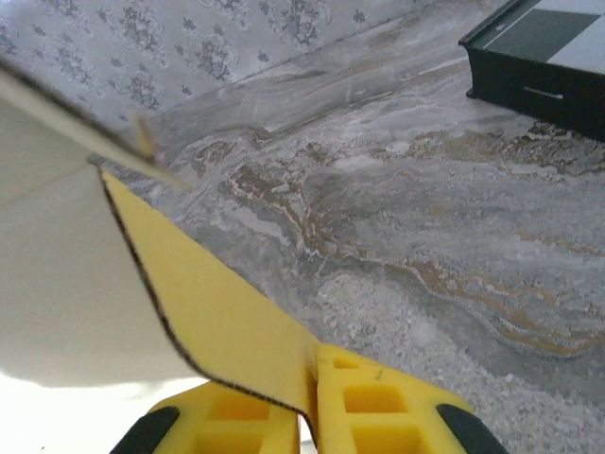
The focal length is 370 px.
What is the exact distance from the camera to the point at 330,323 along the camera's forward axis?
203 mm

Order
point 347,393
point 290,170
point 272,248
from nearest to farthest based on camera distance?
point 347,393, point 272,248, point 290,170

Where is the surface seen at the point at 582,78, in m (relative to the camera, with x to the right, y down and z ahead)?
(0.137, -0.073, 0.179)

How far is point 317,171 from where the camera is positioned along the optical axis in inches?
11.18

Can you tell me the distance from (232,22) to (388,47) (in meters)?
0.174

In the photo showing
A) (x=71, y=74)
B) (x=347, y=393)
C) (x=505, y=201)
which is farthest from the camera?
(x=71, y=74)

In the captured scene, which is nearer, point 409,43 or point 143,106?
point 409,43

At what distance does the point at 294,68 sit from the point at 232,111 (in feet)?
0.273

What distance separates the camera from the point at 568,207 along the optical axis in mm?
182

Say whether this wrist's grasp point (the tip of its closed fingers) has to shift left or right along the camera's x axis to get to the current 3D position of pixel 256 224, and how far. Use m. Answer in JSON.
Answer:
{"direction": "left", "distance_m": 0.037}

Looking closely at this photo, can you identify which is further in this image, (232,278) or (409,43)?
(409,43)

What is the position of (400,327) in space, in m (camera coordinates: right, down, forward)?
(0.048, 0.050, 0.184)

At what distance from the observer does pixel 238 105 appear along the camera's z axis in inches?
16.21

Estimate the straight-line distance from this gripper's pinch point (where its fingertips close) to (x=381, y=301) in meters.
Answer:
0.112

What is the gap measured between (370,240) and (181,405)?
0.172m

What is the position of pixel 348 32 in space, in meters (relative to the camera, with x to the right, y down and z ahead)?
(0.048, -0.209, 0.393)

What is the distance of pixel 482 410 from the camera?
0.489ft

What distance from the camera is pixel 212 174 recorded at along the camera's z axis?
13.78 inches

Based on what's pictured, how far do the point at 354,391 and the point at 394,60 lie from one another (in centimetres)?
32.3

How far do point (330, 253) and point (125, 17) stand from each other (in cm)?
37.4

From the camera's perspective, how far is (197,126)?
0.427 meters

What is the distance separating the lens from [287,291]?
0.229 metres

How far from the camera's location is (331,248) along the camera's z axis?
0.234 meters

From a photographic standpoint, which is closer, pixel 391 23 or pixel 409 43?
pixel 409 43

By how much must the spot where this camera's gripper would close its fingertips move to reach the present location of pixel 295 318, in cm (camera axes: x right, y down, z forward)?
(-0.6, 1.7, 12.2)

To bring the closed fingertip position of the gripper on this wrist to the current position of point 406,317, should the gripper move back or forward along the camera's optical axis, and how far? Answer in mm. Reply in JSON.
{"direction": "forward", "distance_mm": 93}

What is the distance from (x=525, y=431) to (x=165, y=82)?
49.5 centimetres
